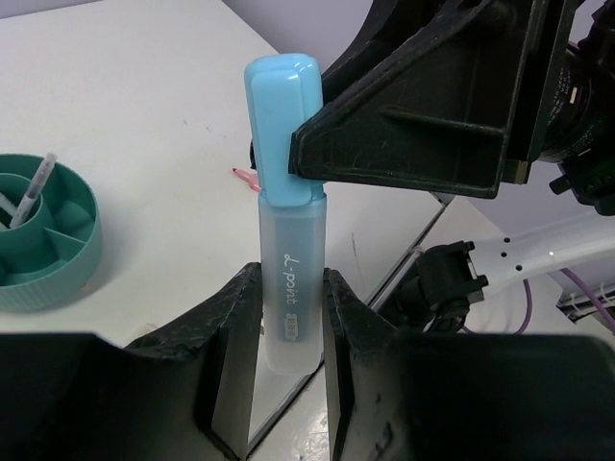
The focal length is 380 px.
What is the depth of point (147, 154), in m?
0.548
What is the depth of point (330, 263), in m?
0.572
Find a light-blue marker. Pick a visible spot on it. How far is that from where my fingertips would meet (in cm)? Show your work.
Where the fingertips would meet: pixel (292, 276), depth ≈ 14.9 cm
Light-blue marker: pixel (282, 82), depth ≈ 10.6 cm
Forward = object depth - fingertip depth = 10.6 - 14.9 = -4.3 cm
Right of the fingertips ≈ -0.1 cm
Down from the fingertips ≈ -6.0 cm
Total distance = √(forward² + right² + down²) = √((-4.3)² + (-0.1)² + (-6.0)²) = 7.4 cm
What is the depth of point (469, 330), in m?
0.597
